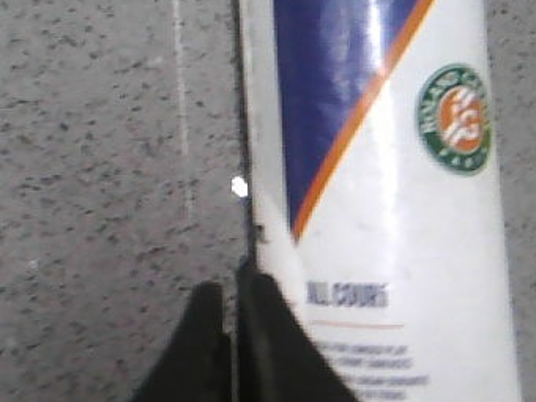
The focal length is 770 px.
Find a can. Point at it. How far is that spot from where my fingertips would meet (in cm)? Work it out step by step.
Where the fingertips would meet: pixel (241, 338), depth ≈ 11.7 cm
Can: pixel (375, 182), depth ≈ 19.7 cm
Forward = object depth - fingertip depth = 19.7 - 11.7 = 8.0 cm
Right of the fingertips ≈ 3.6 cm
Down from the fingertips ≈ -1.8 cm
Straight-line distance = √(forward² + right² + down²) = √(8.0² + 3.6² + (-1.8)²) = 9.0 cm
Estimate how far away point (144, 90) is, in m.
0.25
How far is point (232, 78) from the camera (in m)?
0.26
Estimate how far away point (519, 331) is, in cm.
30.1
